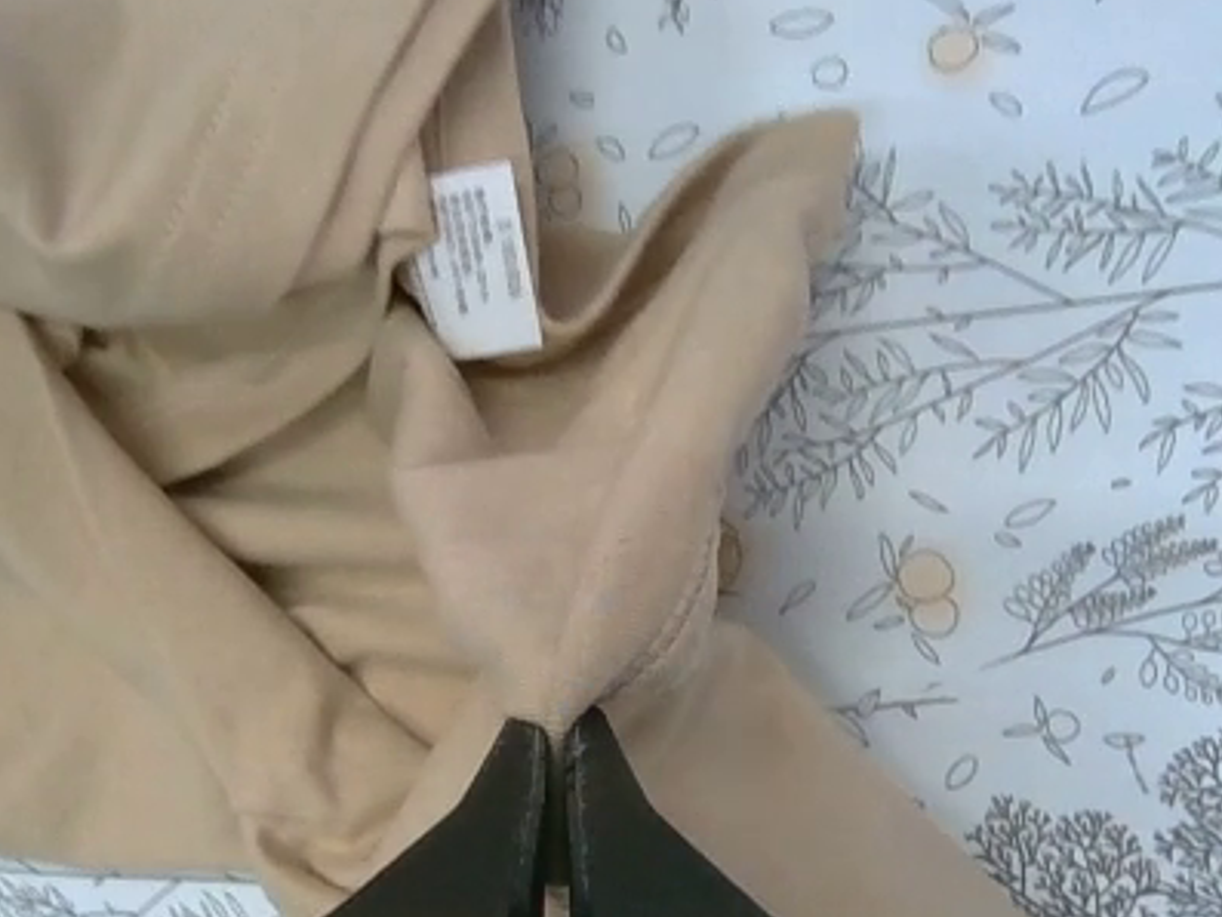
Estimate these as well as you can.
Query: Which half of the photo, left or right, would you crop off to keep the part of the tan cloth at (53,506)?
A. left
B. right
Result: B
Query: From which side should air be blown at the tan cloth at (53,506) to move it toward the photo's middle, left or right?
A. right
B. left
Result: B
